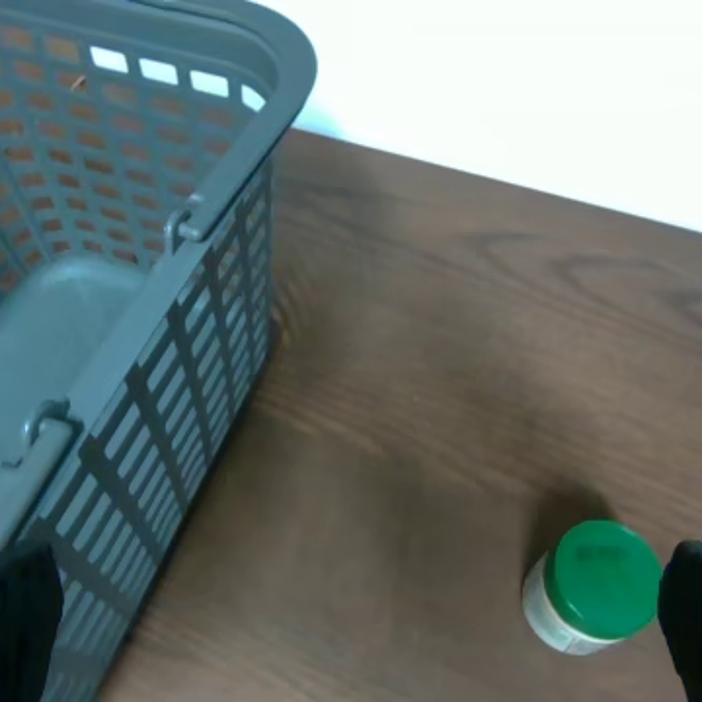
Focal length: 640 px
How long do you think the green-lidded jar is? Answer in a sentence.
It measures roughly 9.3 centimetres.

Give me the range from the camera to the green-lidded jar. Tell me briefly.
Maybe 37.4 centimetres.

